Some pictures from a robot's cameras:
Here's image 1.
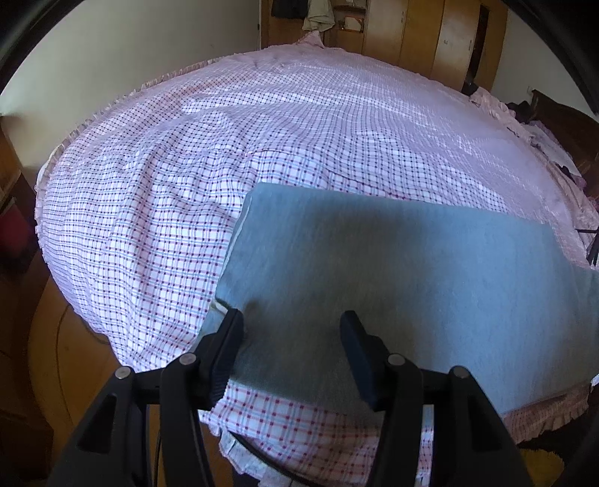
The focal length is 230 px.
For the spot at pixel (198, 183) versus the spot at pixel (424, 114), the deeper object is the spot at pixel (424, 114).
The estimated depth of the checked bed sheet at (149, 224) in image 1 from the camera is seventeen centimetres.
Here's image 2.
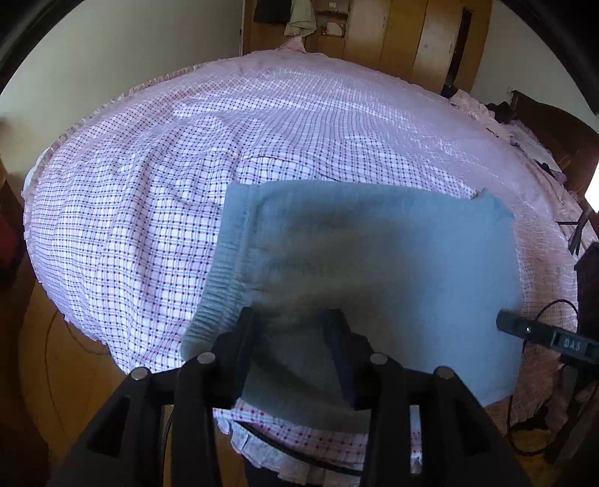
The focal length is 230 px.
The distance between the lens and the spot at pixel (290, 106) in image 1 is twenty-six centimetres.
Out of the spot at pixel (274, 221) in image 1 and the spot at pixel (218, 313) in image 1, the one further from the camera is the spot at pixel (274, 221) in image 1.
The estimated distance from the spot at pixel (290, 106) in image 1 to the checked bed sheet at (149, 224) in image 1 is twenty-three centimetres.
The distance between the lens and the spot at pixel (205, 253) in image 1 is seventeen centimetres.
